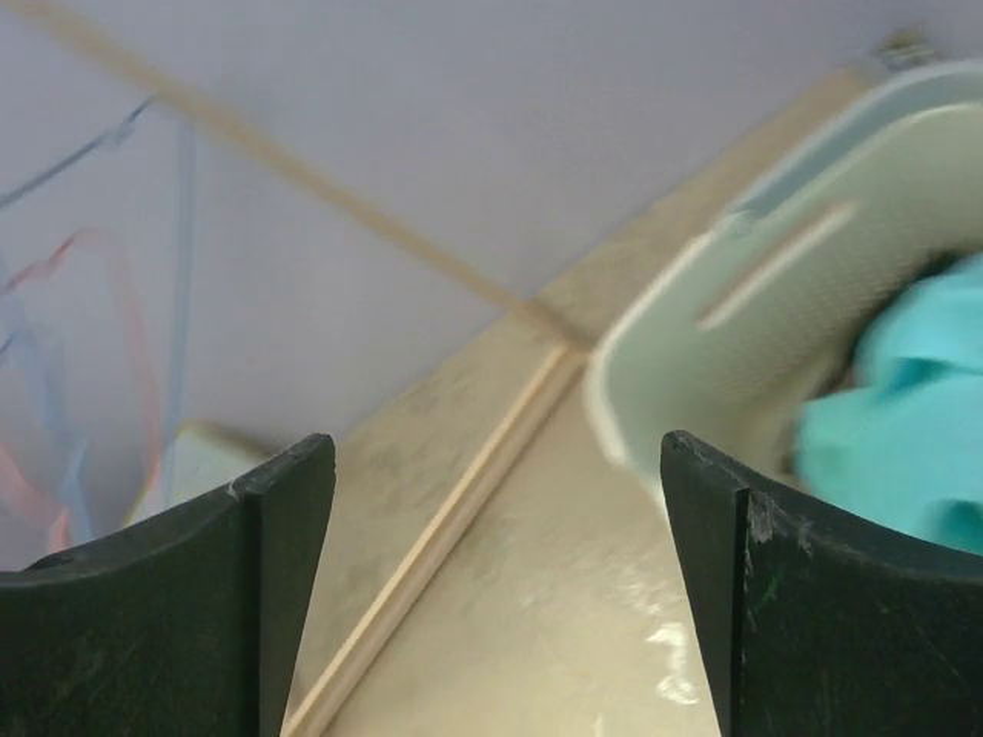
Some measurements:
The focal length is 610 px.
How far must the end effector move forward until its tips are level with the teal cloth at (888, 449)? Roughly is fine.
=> 9 cm in the pointing direction.
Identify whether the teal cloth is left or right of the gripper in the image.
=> Confirmed: right.
